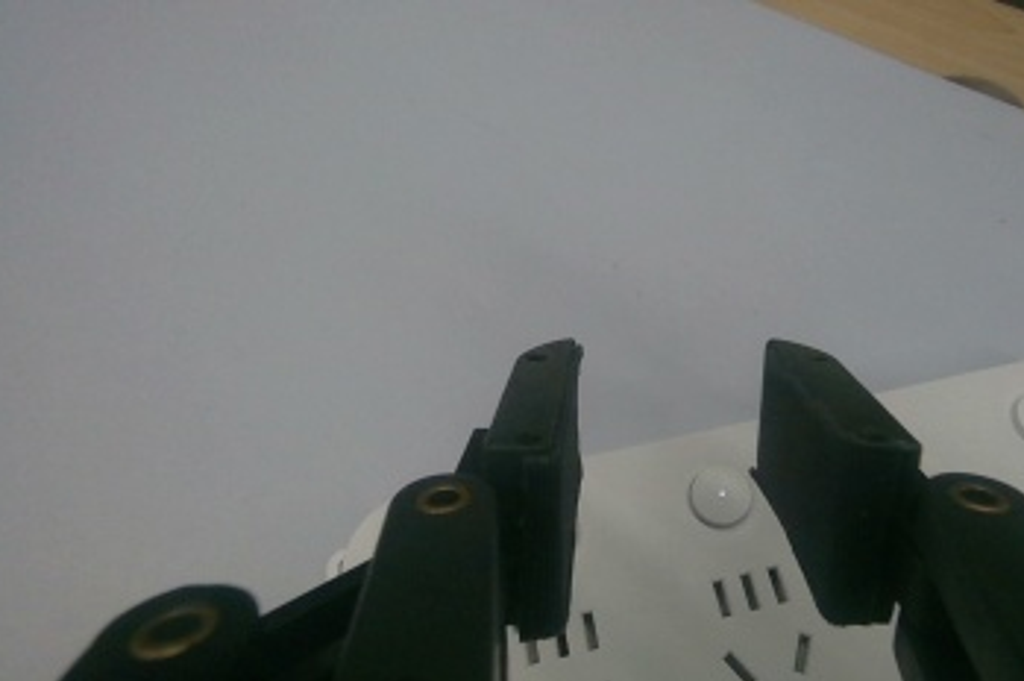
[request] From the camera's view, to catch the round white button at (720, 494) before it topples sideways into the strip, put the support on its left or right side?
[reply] right
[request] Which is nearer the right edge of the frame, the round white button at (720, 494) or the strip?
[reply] the strip
